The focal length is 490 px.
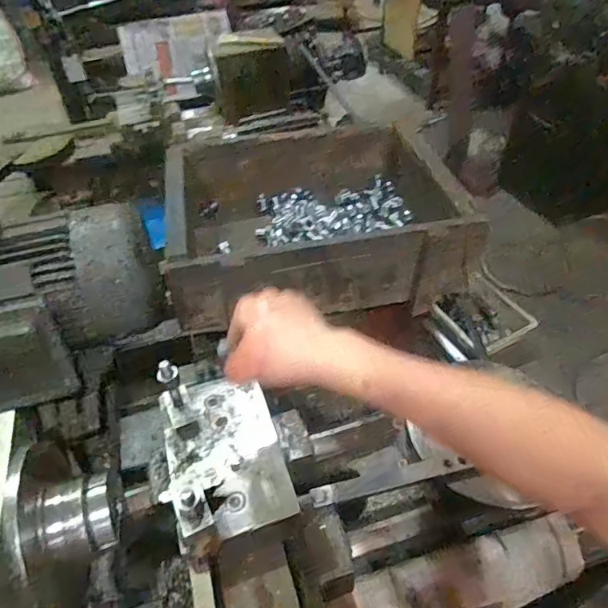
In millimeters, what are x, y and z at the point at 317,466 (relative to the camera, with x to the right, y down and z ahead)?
(16, 201, 604)

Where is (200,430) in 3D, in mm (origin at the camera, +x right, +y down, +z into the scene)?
(-113, 137, 532)

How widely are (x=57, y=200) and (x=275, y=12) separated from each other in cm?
182.1

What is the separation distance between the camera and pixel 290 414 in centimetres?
61.1

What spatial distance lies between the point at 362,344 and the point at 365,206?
45.6 cm

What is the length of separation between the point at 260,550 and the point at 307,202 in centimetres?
52.3

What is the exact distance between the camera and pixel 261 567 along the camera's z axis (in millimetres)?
464

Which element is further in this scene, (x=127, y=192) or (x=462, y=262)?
(x=127, y=192)

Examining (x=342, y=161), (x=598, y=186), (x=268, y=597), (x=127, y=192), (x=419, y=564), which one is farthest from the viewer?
(x=127, y=192)

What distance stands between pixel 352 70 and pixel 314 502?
115.0 cm

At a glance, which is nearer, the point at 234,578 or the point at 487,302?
the point at 234,578

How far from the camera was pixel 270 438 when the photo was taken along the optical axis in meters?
0.521

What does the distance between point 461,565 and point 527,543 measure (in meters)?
0.085

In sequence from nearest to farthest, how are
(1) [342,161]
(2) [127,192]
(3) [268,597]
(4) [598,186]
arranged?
(3) [268,597], (4) [598,186], (1) [342,161], (2) [127,192]

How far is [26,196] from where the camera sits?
1.245m

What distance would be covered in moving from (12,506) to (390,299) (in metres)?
0.480

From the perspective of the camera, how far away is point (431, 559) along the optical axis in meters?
0.577

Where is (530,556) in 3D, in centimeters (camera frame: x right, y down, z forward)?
(27.2, 30.3, 58.6)

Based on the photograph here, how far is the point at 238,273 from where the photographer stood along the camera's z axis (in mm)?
584

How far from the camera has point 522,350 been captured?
77.3cm

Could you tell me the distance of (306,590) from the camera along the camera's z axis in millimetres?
463

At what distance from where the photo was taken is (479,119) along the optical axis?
88.4cm

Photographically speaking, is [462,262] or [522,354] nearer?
[462,262]
